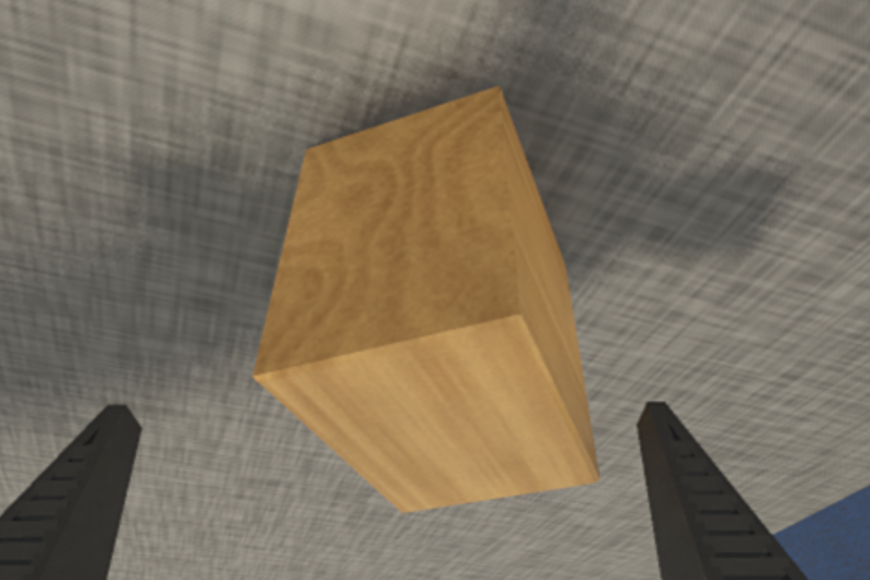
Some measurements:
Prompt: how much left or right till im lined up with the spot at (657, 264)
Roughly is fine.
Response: Looks like 7 centimeters right.

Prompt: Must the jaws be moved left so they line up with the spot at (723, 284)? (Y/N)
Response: N

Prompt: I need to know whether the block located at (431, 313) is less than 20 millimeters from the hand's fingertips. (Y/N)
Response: N

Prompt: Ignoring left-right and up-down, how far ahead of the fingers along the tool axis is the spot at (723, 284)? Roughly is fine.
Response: Roughly 5 centimeters ahead of the tips.

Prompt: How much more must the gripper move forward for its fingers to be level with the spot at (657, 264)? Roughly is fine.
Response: It's 5 centimeters.

